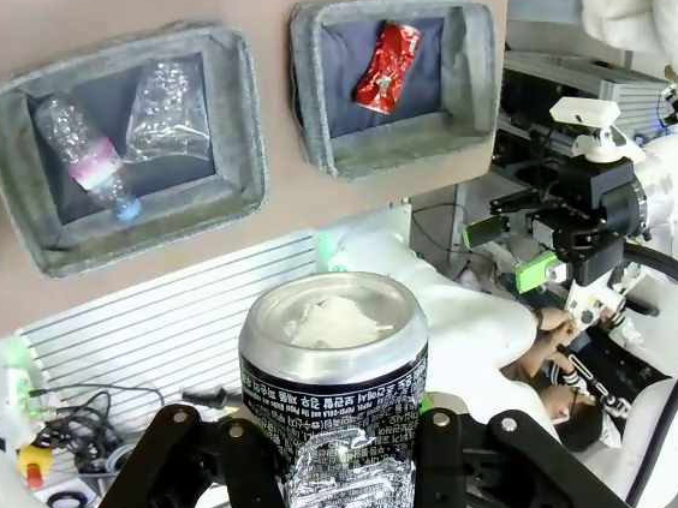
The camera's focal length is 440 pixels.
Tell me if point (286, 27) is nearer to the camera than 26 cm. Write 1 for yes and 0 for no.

0

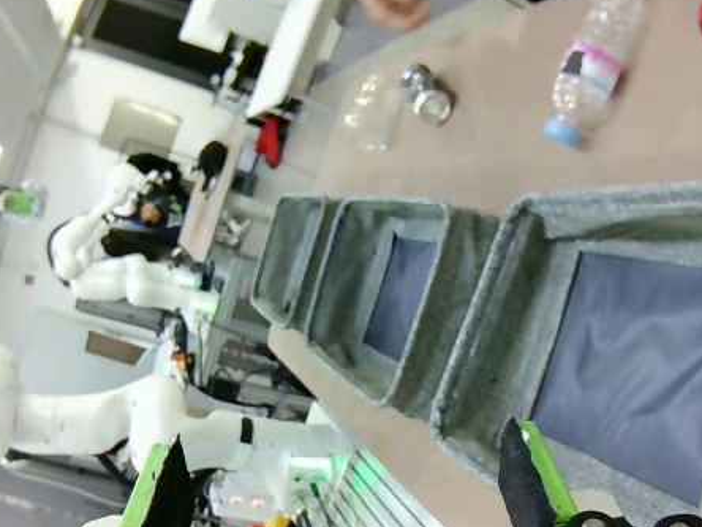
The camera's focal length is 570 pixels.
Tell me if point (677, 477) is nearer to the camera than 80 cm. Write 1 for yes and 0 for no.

1

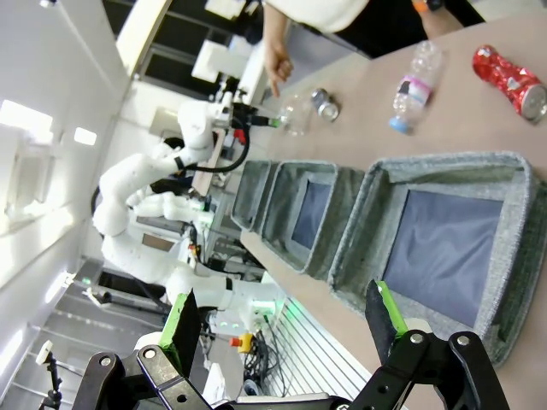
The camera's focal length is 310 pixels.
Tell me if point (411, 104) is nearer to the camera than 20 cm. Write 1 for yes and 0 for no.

0

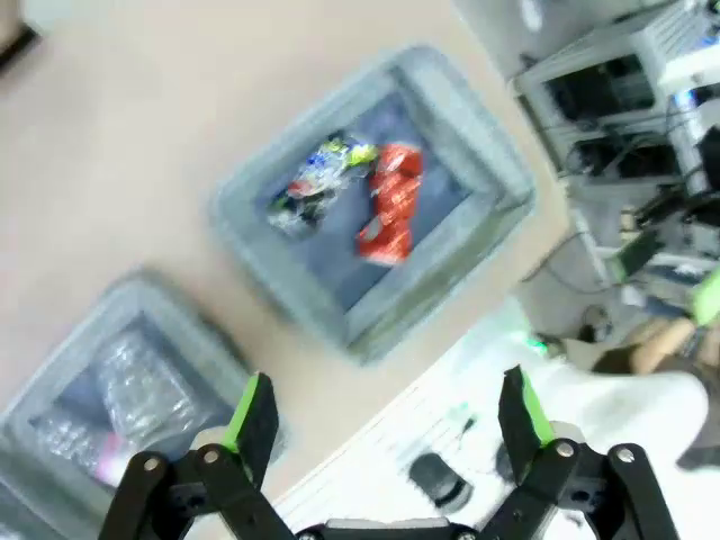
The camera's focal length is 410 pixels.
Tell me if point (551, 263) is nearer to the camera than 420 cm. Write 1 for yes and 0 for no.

1

